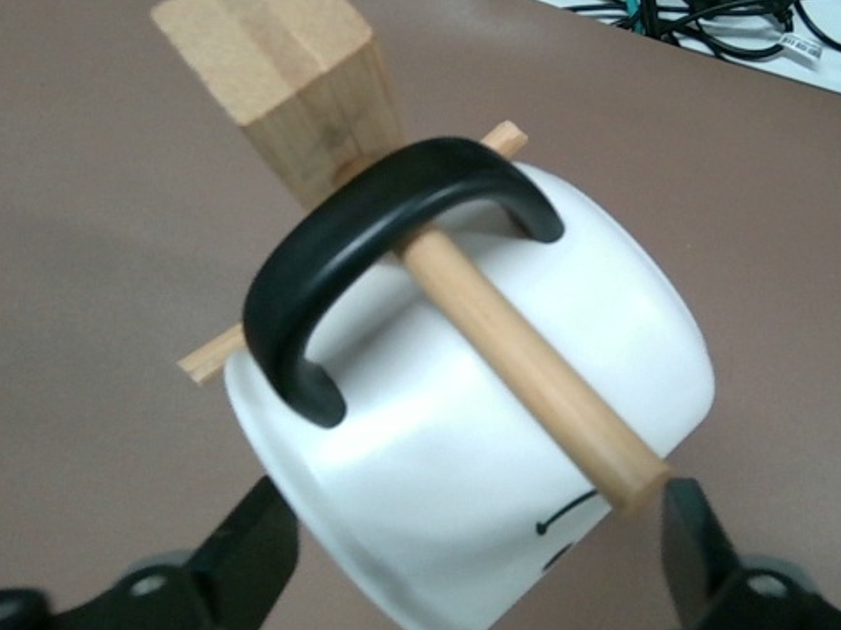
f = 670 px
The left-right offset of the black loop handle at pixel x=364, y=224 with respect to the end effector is 0.016 meters to the left.
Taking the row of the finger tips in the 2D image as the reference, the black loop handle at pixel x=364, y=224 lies above it.
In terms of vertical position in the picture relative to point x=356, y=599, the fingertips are further up.
